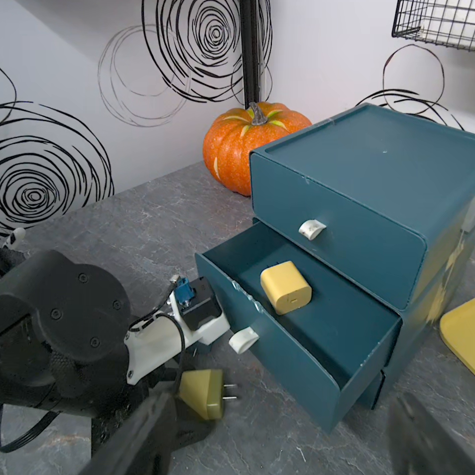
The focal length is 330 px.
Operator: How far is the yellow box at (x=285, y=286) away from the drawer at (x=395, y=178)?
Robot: ~14.3 cm
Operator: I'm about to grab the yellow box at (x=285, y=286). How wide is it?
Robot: ~4.0 cm
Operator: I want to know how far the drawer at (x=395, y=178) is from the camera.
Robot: ~29.5 cm
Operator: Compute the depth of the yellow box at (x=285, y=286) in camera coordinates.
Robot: ~33.7 cm
